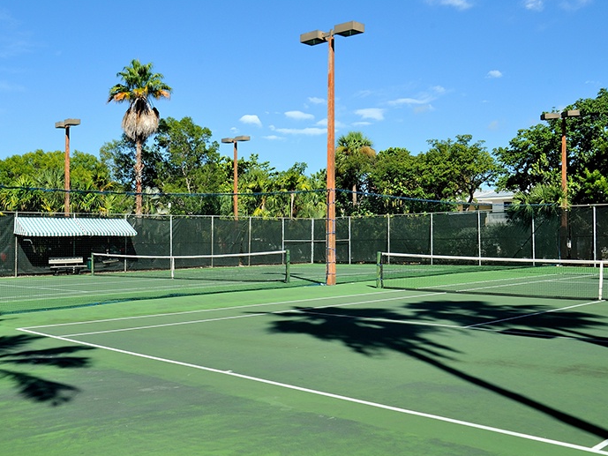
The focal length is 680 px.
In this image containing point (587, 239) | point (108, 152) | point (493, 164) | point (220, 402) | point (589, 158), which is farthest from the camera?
point (108, 152)

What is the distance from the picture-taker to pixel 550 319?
1244 centimetres

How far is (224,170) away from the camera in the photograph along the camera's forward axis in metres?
64.7

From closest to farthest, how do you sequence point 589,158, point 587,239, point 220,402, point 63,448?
point 63,448, point 220,402, point 587,239, point 589,158

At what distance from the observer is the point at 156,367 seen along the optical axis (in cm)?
771

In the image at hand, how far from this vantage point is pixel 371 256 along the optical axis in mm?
36006

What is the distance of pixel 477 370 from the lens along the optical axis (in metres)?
7.71

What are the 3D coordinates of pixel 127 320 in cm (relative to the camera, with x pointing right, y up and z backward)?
(-320, -168, -1217)

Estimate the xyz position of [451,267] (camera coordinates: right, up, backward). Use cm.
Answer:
(636, -173, -3021)

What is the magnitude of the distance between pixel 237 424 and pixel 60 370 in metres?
3.07

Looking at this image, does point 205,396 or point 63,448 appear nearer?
point 63,448

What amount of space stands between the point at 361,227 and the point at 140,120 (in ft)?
46.9

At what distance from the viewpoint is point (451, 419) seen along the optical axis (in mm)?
5630

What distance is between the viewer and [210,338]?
9949 mm

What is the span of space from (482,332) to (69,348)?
243 inches

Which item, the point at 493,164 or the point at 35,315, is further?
the point at 493,164

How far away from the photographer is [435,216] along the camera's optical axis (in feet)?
109

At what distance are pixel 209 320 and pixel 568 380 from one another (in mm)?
6588

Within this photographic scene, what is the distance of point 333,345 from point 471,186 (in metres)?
52.8

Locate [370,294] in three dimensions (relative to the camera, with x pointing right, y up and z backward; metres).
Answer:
(1.70, -1.71, -17.81)

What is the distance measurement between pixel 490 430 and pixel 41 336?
7.16 meters

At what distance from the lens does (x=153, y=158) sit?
6482 cm

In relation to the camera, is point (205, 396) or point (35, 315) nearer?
point (205, 396)
